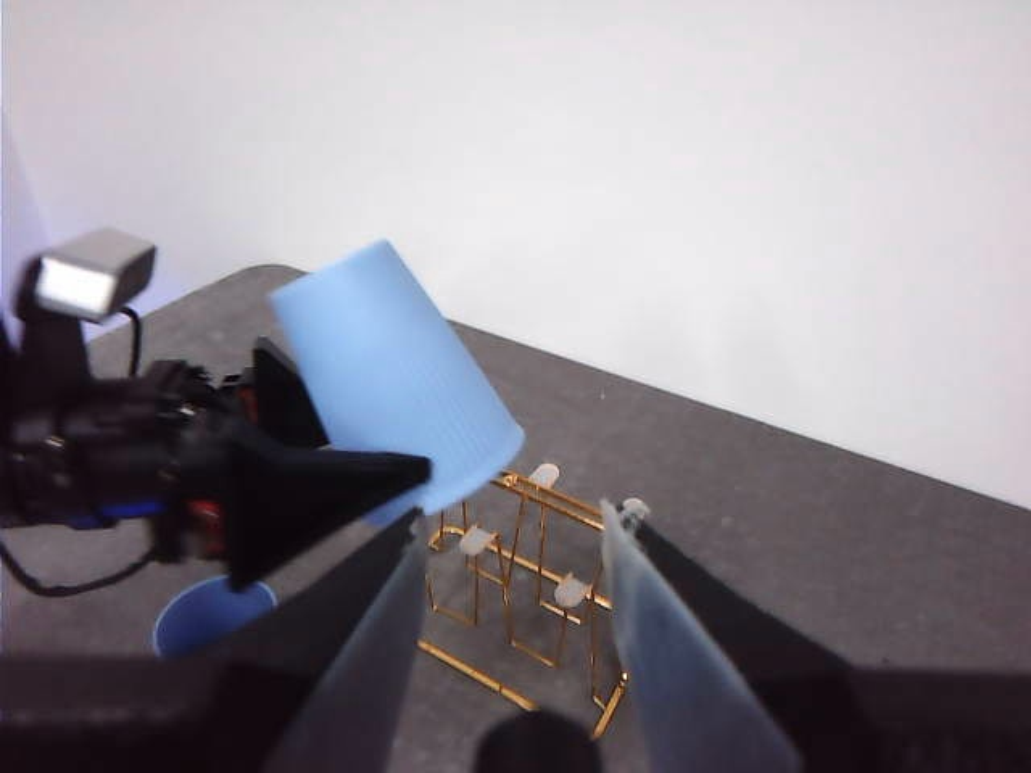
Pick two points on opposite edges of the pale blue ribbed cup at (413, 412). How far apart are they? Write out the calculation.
Actual span ≈ 12.4 cm
Edge pixels: (338, 261), (458, 500)
Span in pixels = sqrt((458 - 338)^2 + (500 - 261)^2) = 267 px
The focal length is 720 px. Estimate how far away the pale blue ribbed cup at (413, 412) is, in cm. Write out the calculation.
Depth = focal length * actual span / span in pixels = 720 * 12.4 / 267 = 33.4 cm
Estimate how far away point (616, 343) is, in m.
0.956
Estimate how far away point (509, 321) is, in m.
1.019
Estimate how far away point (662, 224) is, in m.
0.842
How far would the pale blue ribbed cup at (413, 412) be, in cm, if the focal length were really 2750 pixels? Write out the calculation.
Depth = focal length * actual span / span in pixels = 2750 * 12.4 / 267 = 127.7 cm
